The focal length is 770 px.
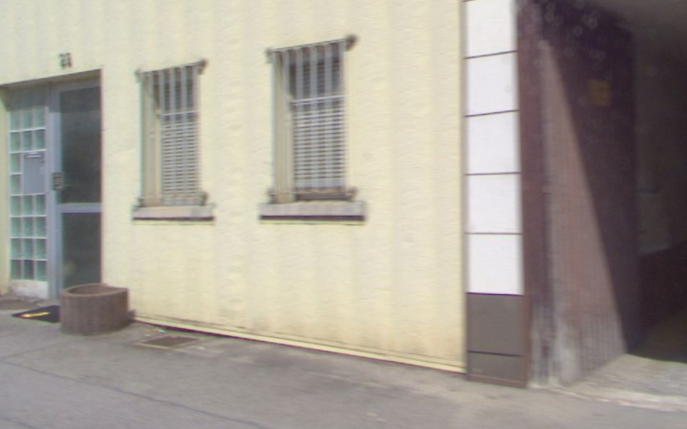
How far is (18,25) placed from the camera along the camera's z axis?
768cm

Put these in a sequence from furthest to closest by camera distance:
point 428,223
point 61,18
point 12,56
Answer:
point 12,56 → point 61,18 → point 428,223

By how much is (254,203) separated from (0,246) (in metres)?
3.42

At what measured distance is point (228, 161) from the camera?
19.7 ft

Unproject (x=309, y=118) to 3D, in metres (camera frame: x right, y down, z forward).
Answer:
(-0.24, -0.69, 5.70)

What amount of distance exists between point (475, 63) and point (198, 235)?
2.70m

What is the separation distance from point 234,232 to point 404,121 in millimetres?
1705

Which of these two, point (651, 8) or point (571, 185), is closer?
point (571, 185)

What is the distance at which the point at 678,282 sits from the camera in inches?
254

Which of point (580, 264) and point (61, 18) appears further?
point (61, 18)

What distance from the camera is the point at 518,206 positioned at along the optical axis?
176 inches

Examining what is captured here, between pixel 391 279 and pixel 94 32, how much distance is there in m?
3.66

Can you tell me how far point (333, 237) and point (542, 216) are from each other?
157 cm

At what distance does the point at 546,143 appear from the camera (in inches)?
173

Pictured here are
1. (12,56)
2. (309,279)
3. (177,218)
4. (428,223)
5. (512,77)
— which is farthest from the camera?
(12,56)

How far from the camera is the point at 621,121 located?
5156 mm

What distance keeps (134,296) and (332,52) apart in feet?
8.88

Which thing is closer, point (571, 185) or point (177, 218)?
point (571, 185)

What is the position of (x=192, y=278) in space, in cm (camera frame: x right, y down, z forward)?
(-114, 46, 623)

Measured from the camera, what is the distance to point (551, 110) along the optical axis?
14.7 ft

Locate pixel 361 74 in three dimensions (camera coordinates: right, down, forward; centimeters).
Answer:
(13, -92, 520)

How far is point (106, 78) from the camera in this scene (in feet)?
22.5

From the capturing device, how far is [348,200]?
5.53 meters
